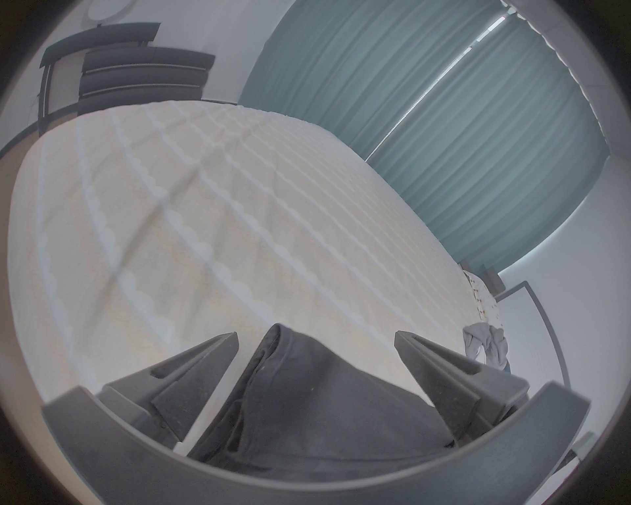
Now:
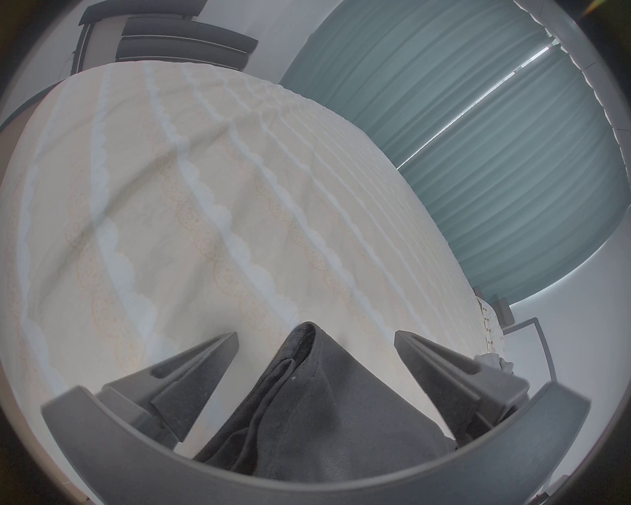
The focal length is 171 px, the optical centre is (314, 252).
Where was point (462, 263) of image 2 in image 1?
[444, 241]
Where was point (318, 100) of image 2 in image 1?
[282, 105]
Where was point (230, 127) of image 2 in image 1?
[199, 168]
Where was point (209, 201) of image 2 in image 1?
[194, 240]
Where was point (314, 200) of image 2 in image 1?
[278, 218]
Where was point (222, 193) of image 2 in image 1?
[203, 231]
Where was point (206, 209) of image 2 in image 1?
[193, 247]
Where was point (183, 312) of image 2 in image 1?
[192, 322]
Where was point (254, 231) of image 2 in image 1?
[231, 257]
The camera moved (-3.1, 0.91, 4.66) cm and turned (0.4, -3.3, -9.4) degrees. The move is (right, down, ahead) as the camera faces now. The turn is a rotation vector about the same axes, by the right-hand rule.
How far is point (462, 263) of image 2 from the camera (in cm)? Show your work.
Same point in image 1: (444, 241)
Lens distortion: too large to triangulate
Depth ≈ 112.0 cm
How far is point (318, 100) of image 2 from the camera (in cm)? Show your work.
Same point in image 1: (282, 105)
Lens distortion: too large to triangulate
Depth ≈ 131.0 cm
